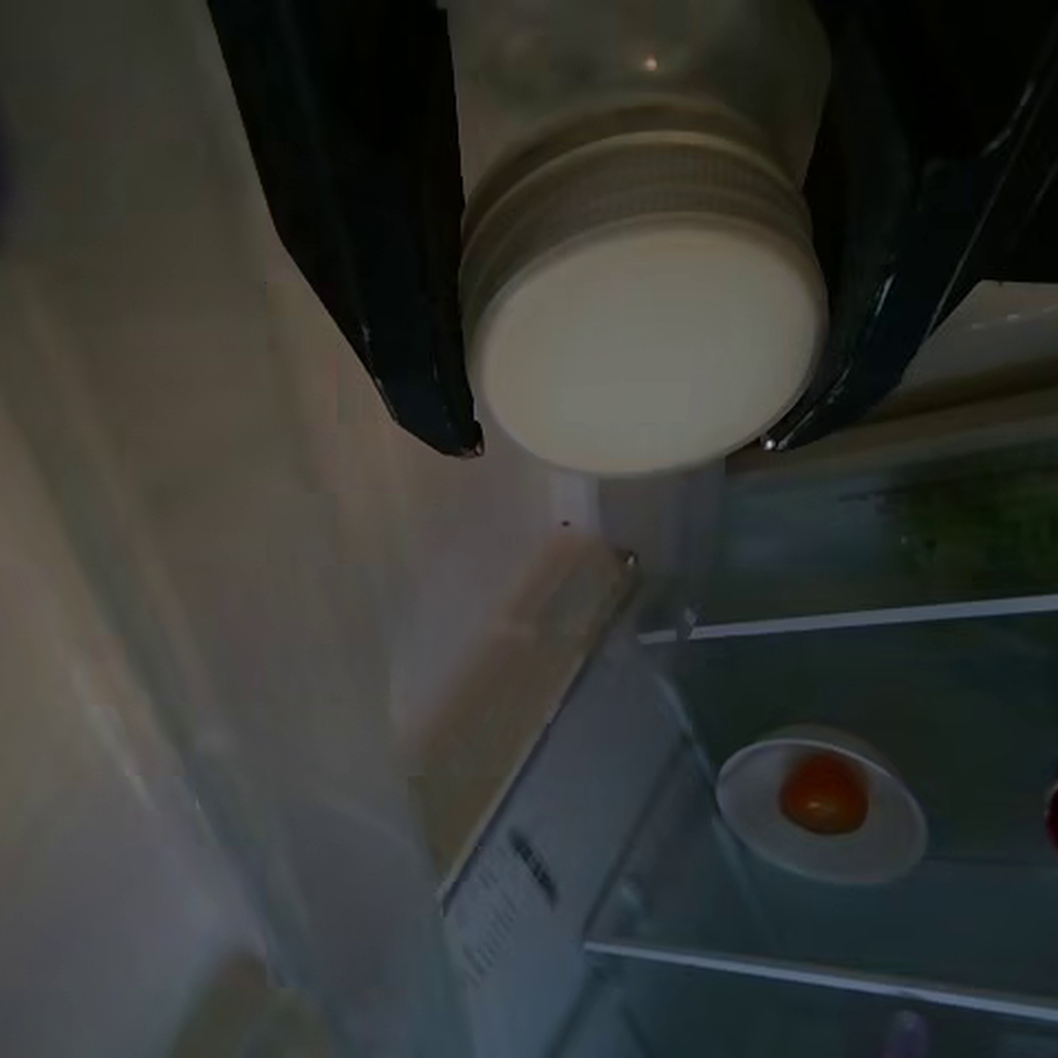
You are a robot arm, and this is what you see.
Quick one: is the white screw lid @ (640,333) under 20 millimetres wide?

no

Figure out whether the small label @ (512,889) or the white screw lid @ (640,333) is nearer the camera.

the white screw lid

